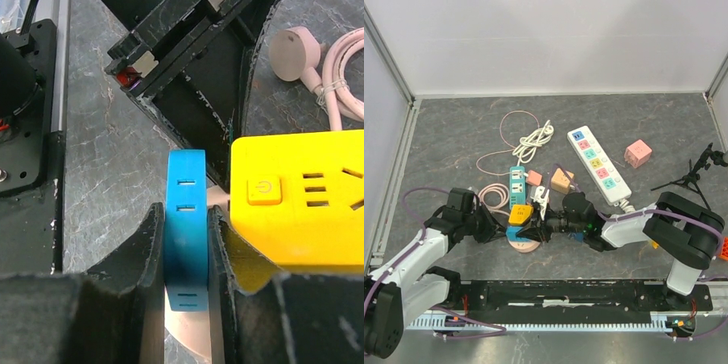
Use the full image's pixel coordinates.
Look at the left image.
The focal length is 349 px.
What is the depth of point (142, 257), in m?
0.089
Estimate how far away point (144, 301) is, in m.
0.067
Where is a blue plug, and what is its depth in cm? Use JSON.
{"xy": [186, 175], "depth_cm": 13.6}
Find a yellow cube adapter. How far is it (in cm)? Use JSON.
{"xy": [311, 195], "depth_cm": 12.5}
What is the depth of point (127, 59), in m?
0.143
